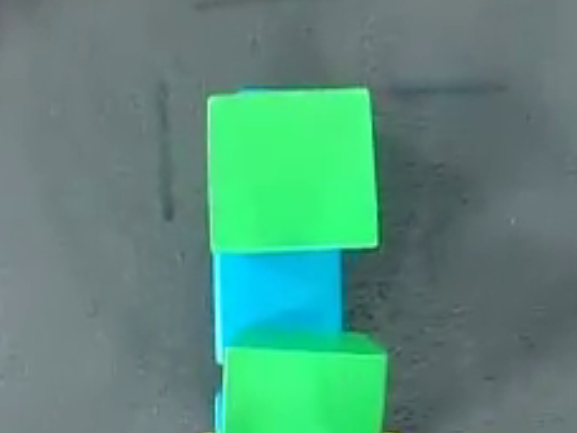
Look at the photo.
**Question:** Is the breadth of the green cube located at (287,150) smaller than 0.7 inches? Return JSON.
**Answer:** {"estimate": false}

**Question:** How far away does the green cube located at (287,150) sit from the point where this was shot, in inches? No need to be exact. Return JSON.
**Answer:** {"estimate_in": 4}

